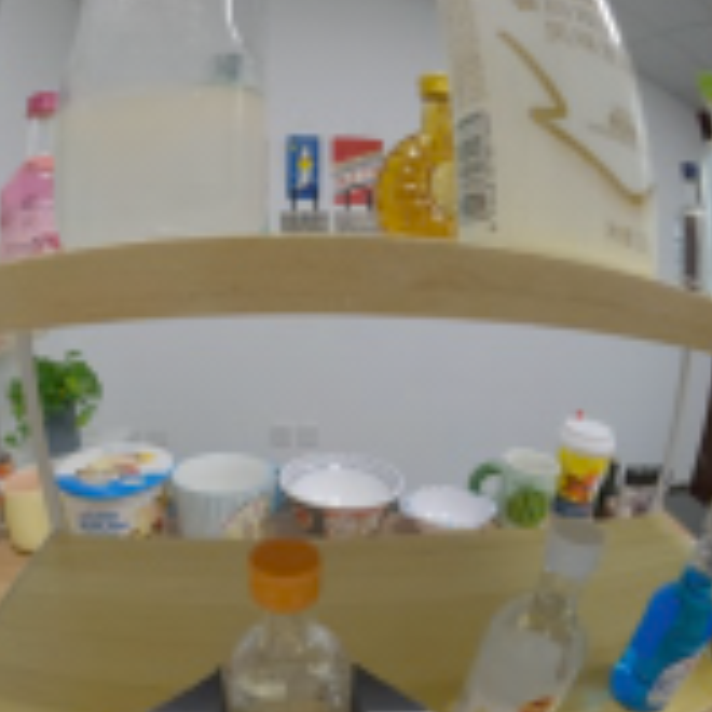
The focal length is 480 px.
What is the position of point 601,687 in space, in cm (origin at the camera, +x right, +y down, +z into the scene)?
(12.5, 14.3, 15.6)

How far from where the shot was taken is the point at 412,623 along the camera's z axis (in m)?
0.21

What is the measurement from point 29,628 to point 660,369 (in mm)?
2795

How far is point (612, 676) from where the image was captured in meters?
0.16

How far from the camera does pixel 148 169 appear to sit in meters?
0.08

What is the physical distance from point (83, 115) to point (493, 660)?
179 mm

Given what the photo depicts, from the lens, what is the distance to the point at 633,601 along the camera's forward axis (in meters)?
0.22

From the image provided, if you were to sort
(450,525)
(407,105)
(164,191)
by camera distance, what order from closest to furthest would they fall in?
(164,191) → (450,525) → (407,105)

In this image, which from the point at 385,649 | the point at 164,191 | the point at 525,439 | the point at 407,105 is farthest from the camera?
the point at 525,439

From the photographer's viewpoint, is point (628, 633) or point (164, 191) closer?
point (164, 191)

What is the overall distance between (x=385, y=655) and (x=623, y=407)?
2479 mm

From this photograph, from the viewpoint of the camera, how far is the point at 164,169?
7.7 cm

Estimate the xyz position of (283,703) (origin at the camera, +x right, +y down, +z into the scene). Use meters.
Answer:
(-0.014, 0.080, 0.086)

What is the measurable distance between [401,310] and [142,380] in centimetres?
196.5

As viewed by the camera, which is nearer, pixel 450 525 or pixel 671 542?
pixel 671 542

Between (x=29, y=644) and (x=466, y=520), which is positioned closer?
(x=29, y=644)

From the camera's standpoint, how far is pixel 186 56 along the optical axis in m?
0.07

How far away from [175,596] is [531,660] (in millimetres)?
185

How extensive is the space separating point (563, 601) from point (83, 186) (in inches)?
6.39

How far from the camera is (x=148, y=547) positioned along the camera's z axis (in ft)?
0.84

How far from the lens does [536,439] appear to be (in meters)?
2.16

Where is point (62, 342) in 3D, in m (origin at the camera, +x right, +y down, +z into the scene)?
(-1.225, -0.105, 1.726)

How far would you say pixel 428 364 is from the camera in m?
2.00
